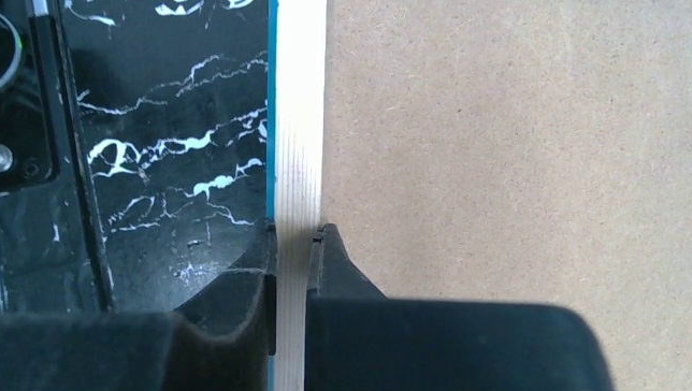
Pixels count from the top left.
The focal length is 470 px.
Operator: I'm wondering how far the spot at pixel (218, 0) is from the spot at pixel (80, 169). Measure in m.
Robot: 0.161 meters
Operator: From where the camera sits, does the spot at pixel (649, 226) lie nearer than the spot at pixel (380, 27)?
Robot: nope
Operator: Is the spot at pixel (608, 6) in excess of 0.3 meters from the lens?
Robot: nope
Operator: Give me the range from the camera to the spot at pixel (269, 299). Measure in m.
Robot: 0.084 meters
